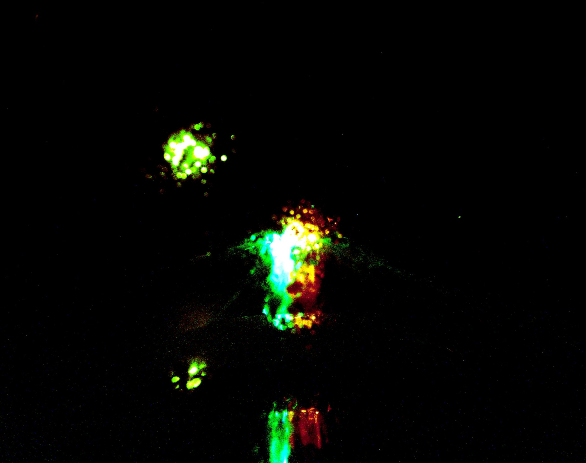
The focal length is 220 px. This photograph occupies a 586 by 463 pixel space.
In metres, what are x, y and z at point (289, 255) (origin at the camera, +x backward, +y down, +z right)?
(-13.07, 1.51, -0.47)

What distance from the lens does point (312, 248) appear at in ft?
43.7

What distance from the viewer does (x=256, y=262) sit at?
1057cm

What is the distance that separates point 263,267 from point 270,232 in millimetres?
65510

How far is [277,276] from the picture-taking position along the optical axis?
7.24 meters

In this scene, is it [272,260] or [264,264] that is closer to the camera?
[264,264]

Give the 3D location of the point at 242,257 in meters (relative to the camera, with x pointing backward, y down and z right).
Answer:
(-13.17, 1.60, -3.31)

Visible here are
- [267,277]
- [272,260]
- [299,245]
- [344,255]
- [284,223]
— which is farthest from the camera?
[284,223]

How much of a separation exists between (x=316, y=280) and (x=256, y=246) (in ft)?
58.0

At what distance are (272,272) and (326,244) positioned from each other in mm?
13675

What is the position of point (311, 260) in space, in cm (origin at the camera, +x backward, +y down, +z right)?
(-1098, 150, 72)

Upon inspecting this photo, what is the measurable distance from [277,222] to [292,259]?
4814 centimetres

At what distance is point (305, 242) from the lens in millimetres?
13389

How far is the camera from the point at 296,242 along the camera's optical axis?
13.4m

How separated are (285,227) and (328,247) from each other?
4510cm

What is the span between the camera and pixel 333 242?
68.5 feet

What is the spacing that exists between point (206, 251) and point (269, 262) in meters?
7.71

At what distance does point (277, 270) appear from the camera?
8.30 metres

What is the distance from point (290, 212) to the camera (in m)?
74.4

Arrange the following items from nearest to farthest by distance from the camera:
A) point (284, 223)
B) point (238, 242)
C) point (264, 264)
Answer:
point (264, 264)
point (238, 242)
point (284, 223)

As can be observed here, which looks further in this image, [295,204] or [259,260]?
[295,204]

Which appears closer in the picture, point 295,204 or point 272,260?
point 272,260

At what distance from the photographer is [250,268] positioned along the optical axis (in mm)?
8988
